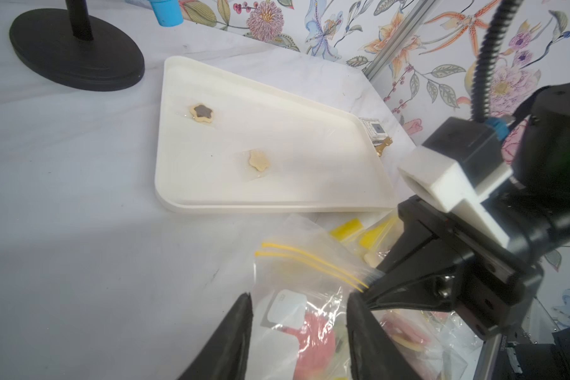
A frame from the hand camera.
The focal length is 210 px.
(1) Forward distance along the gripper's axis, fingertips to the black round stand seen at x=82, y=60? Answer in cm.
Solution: 20.4 cm
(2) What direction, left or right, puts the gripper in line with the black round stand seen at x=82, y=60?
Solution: left
